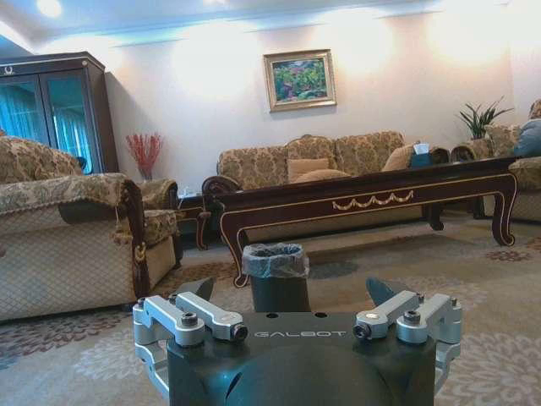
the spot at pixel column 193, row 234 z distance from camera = 3.62 m.
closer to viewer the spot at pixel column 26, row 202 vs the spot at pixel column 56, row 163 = The spot at pixel column 26, row 202.
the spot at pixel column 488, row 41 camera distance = 4.00 m.
